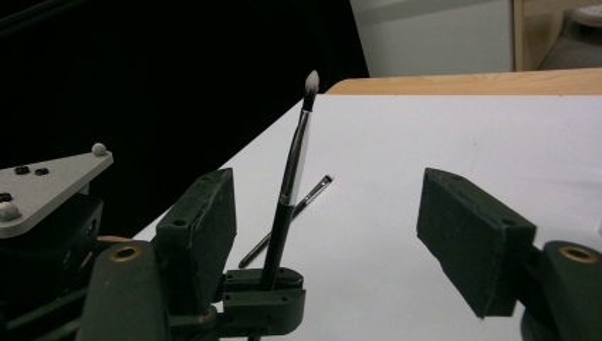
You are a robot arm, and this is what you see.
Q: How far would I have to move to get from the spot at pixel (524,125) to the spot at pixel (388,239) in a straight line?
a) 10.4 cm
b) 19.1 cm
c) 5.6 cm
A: b)
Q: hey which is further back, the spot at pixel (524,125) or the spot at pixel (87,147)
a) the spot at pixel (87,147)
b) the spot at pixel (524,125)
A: a)
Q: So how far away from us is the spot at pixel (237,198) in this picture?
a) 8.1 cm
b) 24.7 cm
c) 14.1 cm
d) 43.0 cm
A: d)
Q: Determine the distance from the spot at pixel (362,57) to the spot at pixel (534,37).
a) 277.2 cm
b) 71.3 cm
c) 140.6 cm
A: b)
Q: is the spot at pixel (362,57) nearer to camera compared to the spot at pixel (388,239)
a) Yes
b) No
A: b)
